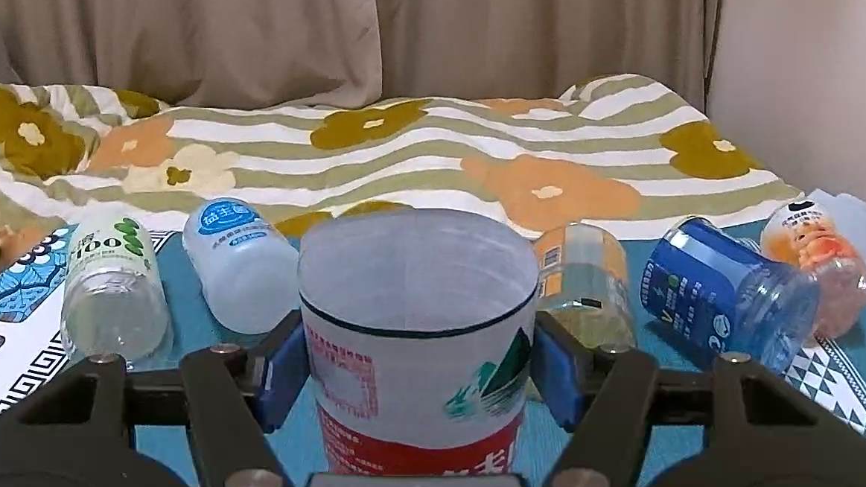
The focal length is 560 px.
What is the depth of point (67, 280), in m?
0.258
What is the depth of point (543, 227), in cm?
75.1
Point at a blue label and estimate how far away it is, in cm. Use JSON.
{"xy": [222, 215], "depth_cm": 31.1}
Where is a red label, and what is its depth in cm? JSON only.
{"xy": [351, 450], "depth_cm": 11.8}
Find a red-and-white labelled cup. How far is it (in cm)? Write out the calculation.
Position in the image: (416, 306)
Endpoints: (307, 342), (530, 342)
Apparent span = 530 - 307 = 223 px
Physical span ≈ 4.8 cm
Depth = focal length * physical span / apparent span = 560 * 4.8 / 223 = 12.1 cm
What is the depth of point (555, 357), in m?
0.106
